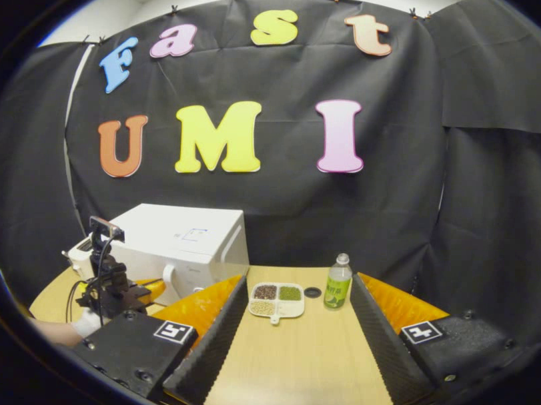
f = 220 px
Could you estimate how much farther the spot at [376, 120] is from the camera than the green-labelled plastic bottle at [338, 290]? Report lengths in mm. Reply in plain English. That's about 160 mm.
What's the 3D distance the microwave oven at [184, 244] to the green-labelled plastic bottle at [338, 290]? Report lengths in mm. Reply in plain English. Estimated: 404 mm.
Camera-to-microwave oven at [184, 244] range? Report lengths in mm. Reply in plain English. The camera is 476 mm from the microwave oven at [184, 244].
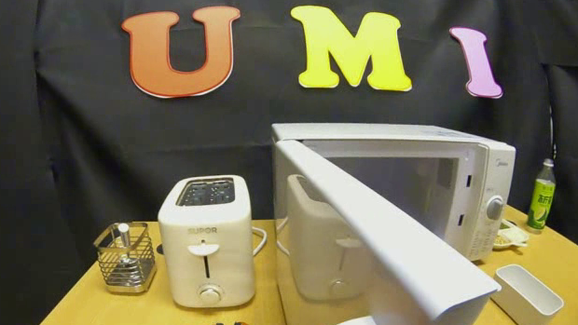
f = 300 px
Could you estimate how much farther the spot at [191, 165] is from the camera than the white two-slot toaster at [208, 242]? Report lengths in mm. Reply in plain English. That's about 375 mm.
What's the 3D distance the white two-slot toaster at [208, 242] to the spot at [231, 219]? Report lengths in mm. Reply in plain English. Estimated: 41 mm.
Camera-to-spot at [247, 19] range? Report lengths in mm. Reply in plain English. The camera is 701 mm from the spot at [247, 19].
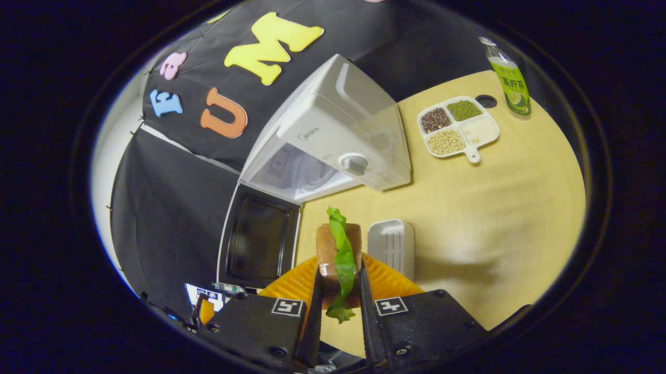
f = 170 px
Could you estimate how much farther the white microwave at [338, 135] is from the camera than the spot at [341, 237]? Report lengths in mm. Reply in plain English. That's about 78 mm.
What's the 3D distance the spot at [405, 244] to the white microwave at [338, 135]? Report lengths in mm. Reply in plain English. Estimated: 196 mm.
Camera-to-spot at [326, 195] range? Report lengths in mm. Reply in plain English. The camera is 486 mm from the spot at [326, 195].
